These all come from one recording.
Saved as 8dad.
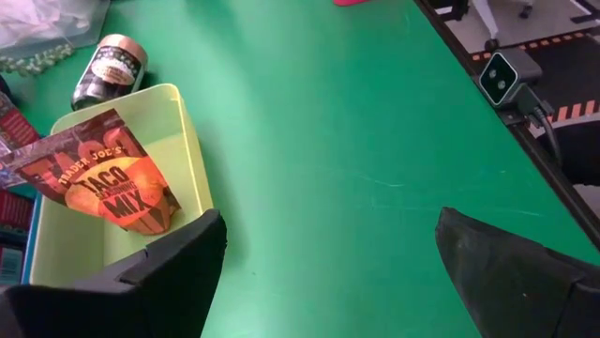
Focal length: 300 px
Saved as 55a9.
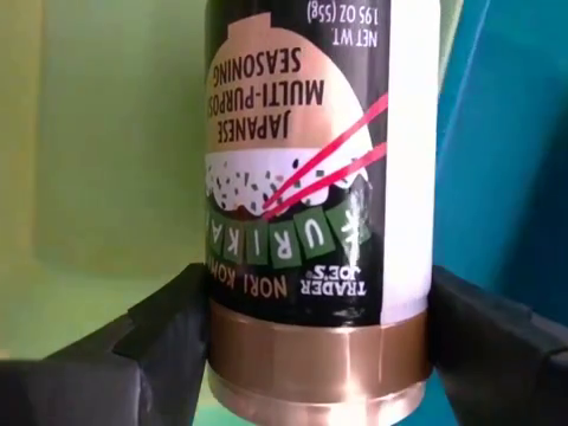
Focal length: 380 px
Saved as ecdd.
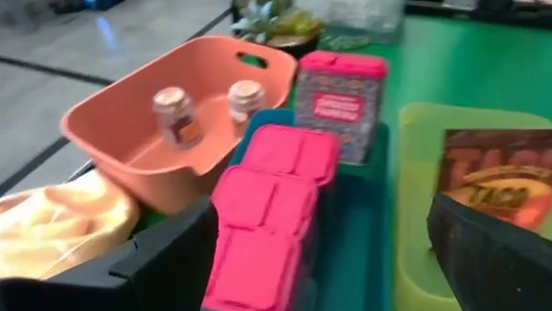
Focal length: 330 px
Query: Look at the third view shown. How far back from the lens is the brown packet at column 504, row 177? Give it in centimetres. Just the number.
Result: 19.9
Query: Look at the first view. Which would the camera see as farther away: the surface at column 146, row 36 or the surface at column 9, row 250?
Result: surface at column 146, row 36
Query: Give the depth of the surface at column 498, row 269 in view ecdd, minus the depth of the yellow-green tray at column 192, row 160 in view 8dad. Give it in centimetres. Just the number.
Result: -19.9
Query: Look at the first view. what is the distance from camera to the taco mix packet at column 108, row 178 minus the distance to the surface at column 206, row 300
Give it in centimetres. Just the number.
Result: 15.0
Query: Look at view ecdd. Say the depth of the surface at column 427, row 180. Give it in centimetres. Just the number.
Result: 32.3
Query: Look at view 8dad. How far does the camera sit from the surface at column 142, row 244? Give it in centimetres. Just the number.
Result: 29.2
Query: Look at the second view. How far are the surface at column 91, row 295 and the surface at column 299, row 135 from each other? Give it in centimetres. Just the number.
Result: 13.1
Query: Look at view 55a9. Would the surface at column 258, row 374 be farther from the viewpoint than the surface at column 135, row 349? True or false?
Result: true
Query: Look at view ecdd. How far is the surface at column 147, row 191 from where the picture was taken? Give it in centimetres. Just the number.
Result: 28.1
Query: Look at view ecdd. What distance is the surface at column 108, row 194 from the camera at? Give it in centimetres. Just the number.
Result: 29.9
